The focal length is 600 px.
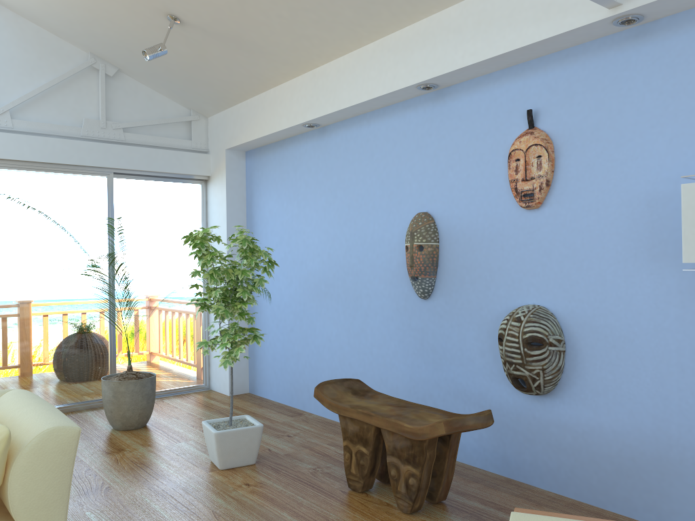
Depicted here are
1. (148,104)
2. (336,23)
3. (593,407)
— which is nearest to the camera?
(593,407)

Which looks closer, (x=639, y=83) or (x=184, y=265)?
(x=639, y=83)

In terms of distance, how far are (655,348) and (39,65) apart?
4.80 m

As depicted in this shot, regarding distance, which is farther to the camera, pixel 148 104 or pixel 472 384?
pixel 148 104

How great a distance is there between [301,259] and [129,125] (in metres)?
1.94

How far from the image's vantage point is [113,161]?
5.05 metres

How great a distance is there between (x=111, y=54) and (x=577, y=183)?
3.89m

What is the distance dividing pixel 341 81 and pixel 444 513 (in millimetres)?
2724

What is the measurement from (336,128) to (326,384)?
1.95 m

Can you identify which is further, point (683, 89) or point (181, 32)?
point (181, 32)

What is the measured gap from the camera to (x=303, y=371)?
15.7 feet

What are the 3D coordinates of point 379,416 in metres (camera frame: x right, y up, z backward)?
(0.16, -0.75, -2.90)

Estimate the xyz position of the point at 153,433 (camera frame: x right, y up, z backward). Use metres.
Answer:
(-1.35, -1.21, -4.20)

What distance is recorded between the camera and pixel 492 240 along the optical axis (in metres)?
3.30

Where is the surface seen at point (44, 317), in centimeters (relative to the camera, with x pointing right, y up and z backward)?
(-241, -46, -478)

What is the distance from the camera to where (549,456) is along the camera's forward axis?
304 centimetres

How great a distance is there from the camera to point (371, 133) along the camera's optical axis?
161 inches

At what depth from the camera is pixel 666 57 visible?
8.43 feet

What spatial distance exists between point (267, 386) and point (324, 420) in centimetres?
90

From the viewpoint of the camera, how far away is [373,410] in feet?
9.83

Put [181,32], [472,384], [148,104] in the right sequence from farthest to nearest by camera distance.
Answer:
[148,104] > [181,32] > [472,384]

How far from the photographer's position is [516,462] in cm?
319

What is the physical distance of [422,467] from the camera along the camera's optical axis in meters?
2.72
